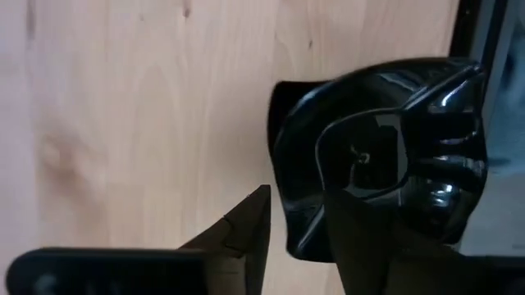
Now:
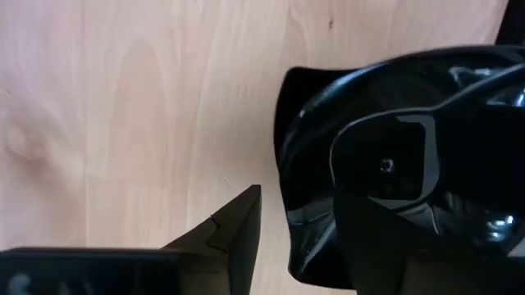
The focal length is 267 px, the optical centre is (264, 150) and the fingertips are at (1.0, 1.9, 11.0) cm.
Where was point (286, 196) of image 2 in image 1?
[279, 188]
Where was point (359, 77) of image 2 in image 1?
[334, 86]
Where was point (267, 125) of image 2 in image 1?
[262, 132]
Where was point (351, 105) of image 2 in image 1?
[329, 109]
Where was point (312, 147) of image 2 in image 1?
[297, 146]
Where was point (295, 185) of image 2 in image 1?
[288, 180]
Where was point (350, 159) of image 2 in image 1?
[329, 154]
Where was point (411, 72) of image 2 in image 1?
[376, 80]
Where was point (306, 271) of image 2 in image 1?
[300, 251]
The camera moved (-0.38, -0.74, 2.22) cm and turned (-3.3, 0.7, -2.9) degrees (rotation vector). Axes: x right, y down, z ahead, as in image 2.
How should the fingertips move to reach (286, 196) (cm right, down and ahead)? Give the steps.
Same point in image 1: (279, 188)
Lens distortion: small
Without the rotation = (279, 188) rotated by (3.3, -0.7, 2.9) degrees = (274, 173)
Parallax in y = 173 - 196 = -23 px
Pixels from centre = 173 - 150 = 23 px
Depth = (focal length * move down - pixels from centre * move ahead) / parallax = (267 * (-0.74) - 23 * 2.22) / (-23) = (-197.58 - 51.06) / (-23) = -248.64 / (-23) = 10.8 cm
Right of the camera = (x - centre x) * depth / focal length = (286 - 264) * 10.8 / 267 = 0.9 cm
Down from the camera = (y - centre y) * depth / focal length = (196 - 150) * 10.8 / 267 = 1.9 cm
From the fingertips = (right, down, depth) - fingertips = (0.9, 1.9, 10.8) - (1.0, 1.9, 11.0) = (-0.1, 0.0, -0.2) cm
Would closing now pinch that exact spot? yes
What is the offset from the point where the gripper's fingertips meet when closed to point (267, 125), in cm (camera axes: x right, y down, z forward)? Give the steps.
Same point in image 1: (262, 132)
Lens distortion: small
Without the rotation = (262, 132) rotated by (3.3, -0.7, 2.9) degrees = (260, 116)
Parallax in y = 116 - 125 = -9 px, too small to triangulate
Depth ≈ 13.2 cm
Right of the camera = (x - centre x) * depth / focal length = (267 - 264) * 13.2 / 267 = 0.1 cm
Down from the camera = (y - centre y) * depth / focal length = (125 - 150) * 13.2 / 267 = -1.2 cm
From the fingertips = (right, down, depth) - fingertips = (0.1, -1.2, 13.2) - (1.0, 1.9, 11.0) = (-0.9, -3.1, 2.2) cm
Would closing now pinch that exact spot? no
